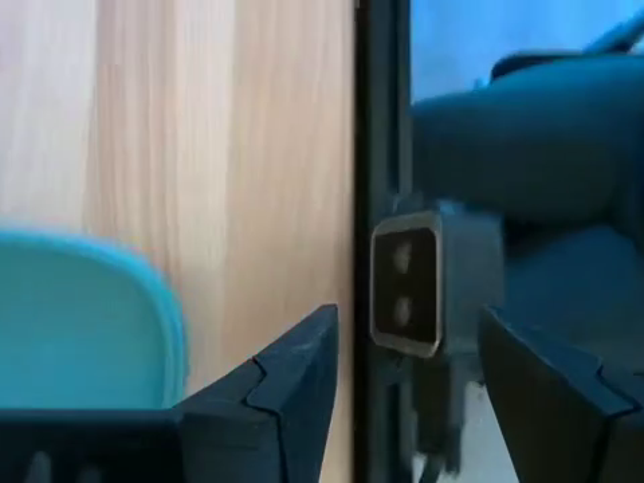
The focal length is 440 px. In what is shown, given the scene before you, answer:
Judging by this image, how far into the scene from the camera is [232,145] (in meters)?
0.182

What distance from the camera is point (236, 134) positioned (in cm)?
18.3

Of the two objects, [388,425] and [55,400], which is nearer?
[55,400]

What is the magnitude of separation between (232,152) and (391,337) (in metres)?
0.099

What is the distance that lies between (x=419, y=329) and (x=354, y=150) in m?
0.088

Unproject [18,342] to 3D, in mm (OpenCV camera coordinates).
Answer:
(-100, 33, 151)

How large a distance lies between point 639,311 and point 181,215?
0.339m

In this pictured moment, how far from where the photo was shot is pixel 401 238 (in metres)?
0.167

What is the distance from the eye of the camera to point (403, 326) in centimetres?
16.4

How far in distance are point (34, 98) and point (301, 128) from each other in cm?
9.7

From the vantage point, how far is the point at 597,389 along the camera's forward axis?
0.197 feet

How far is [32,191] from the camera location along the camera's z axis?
157 millimetres

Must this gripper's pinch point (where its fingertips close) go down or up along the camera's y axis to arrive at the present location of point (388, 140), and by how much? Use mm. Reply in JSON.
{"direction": "up", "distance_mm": 67}

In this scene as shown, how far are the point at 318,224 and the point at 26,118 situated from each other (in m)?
0.111

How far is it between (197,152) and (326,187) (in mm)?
55

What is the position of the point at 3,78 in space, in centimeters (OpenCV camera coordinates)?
(-10.8, -5.6, 15.7)

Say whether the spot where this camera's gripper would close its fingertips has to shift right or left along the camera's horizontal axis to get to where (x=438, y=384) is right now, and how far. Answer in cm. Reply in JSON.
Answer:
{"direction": "right", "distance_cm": 2.8}

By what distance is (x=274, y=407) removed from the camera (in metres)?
0.059

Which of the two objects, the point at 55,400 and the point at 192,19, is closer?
the point at 55,400

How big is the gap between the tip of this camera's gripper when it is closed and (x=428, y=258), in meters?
0.051

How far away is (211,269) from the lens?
0.175 m

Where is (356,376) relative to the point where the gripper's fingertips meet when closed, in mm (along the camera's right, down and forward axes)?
(-4, 39, 80)

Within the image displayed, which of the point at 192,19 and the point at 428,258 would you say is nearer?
the point at 428,258

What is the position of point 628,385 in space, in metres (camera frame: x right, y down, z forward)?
(0.045, 0.021, 0.060)

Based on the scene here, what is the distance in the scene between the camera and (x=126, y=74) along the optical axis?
0.170 metres
